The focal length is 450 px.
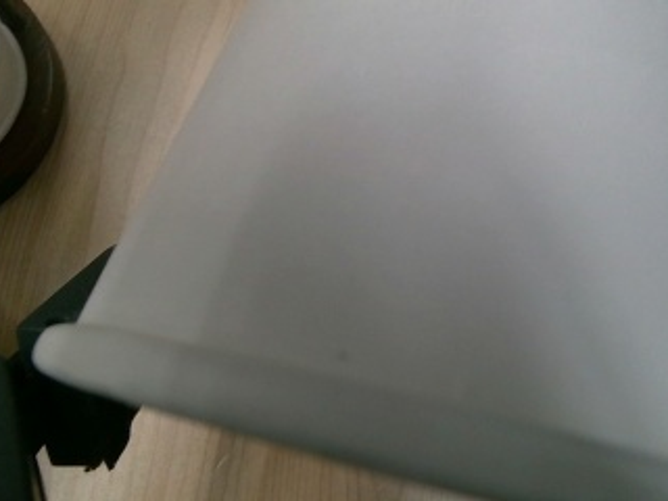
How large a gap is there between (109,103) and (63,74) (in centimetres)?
2.2

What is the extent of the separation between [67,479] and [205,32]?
0.17 m

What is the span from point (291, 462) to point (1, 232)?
130 millimetres

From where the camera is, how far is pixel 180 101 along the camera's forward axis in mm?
176

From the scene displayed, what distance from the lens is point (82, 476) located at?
0.470 ft

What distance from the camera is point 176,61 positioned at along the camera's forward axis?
179 millimetres

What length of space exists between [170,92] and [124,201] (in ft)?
0.15

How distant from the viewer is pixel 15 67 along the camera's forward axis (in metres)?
0.15

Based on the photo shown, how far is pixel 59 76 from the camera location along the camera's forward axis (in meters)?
0.17

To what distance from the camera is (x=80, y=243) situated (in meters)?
0.16

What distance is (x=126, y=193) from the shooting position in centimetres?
16.5

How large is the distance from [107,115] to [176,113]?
0.03 metres

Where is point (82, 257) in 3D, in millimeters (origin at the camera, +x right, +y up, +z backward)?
(-90, -3, -158)

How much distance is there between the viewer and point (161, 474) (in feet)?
0.48

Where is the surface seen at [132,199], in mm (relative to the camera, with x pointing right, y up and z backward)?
(-75, 19, -165)

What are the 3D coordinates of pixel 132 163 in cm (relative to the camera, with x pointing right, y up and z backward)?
(-7.6, 3.3, -16.8)

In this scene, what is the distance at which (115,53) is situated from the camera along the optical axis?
177 millimetres

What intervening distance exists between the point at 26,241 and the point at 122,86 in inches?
2.71

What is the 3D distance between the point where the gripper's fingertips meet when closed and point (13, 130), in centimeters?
13.2
